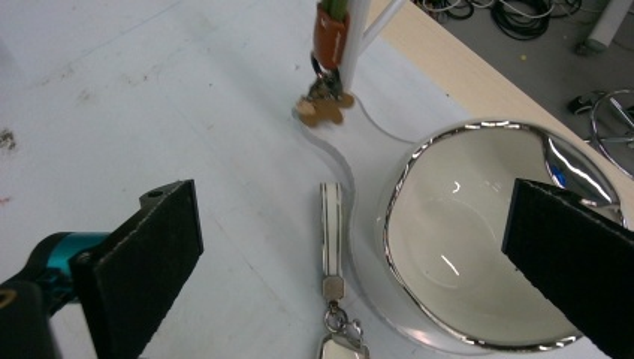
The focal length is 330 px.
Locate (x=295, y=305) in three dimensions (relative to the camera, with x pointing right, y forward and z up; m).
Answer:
(-0.016, 0.243, -0.095)

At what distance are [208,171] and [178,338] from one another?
0.424 ft

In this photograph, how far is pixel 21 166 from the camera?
27.0 centimetres

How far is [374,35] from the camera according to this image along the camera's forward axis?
215 mm

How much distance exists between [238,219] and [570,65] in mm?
1363

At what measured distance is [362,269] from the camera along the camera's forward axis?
24.2cm

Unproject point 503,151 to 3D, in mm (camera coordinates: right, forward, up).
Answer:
(114, 199, 17)

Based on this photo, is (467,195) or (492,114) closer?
(467,195)

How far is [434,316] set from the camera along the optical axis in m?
0.181

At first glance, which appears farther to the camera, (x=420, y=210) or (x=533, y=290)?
(x=420, y=210)

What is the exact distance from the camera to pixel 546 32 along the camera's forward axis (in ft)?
3.886

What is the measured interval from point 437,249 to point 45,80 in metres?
0.377

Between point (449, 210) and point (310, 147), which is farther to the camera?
point (310, 147)

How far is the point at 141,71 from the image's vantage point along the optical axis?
1.011 ft

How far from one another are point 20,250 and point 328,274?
0.774 feet

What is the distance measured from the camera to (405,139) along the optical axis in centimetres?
28.7

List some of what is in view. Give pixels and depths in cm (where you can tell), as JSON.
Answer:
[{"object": "bowl", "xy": [479, 247], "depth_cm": 24.2}, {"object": "small tan charm", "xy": [320, 111], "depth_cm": 25.6}, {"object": "white mat", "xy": [150, 112], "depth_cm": 29.3}, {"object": "metal keyring strap", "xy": [332, 225]}, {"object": "orange-brown tag", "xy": [331, 38], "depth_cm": 17.4}]

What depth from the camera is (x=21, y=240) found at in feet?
0.818
